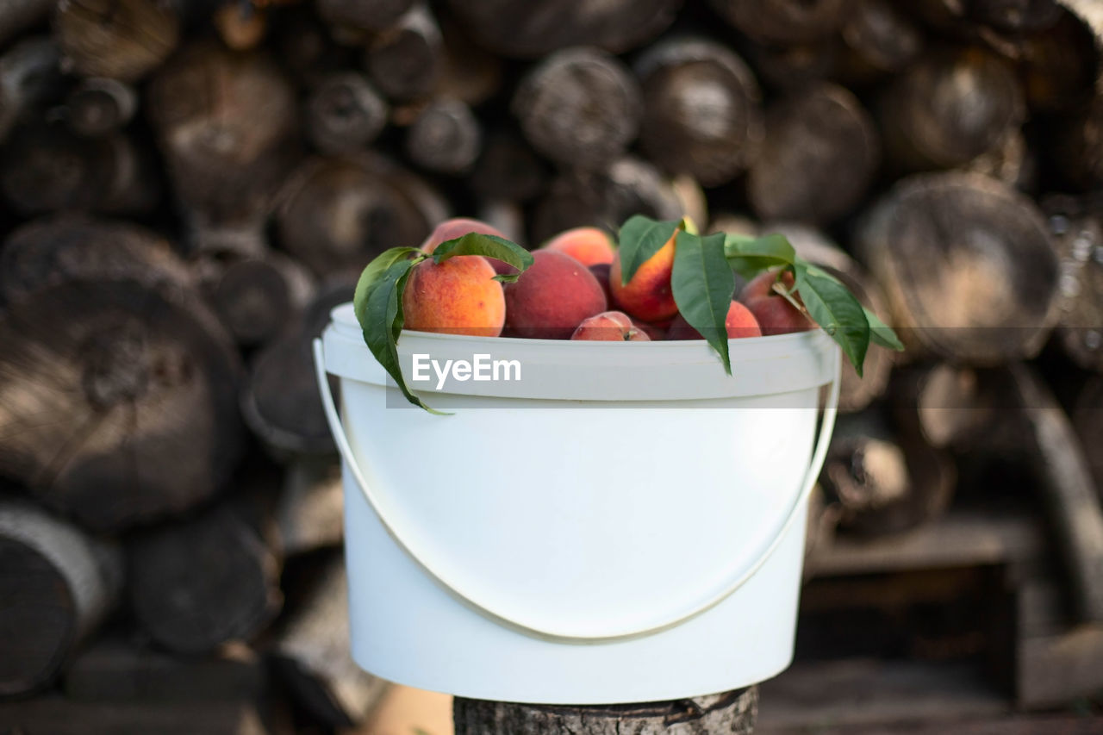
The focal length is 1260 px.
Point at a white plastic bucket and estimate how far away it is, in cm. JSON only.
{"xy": [579, 512], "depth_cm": 74.1}
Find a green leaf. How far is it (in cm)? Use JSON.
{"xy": [389, 322], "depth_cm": 72.3}
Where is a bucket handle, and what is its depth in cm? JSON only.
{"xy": [543, 630], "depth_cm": 74.8}
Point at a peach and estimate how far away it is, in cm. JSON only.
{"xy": [551, 297], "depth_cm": 80.1}
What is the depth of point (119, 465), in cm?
116.8
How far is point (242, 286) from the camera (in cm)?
124.0
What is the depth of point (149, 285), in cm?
114.7
